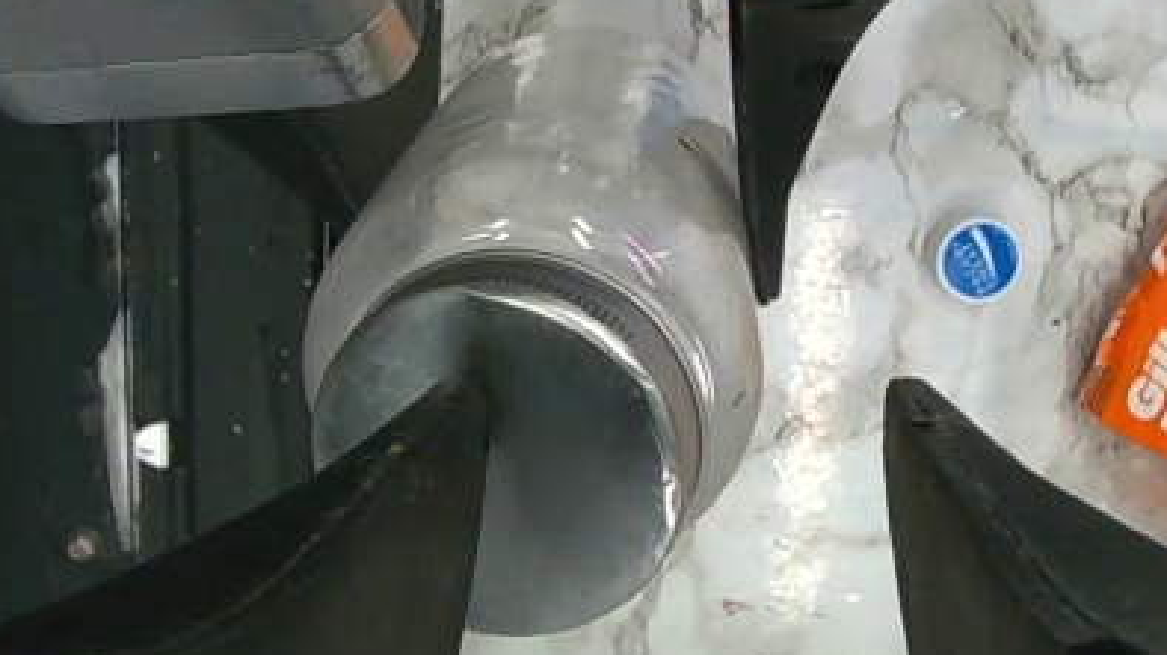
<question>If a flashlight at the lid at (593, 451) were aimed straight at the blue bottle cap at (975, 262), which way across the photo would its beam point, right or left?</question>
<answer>right</answer>
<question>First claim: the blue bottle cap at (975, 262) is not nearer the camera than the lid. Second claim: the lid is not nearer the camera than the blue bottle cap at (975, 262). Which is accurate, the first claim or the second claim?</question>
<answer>the first claim</answer>
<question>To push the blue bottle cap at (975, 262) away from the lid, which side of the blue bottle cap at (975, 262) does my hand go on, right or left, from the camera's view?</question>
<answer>left</answer>
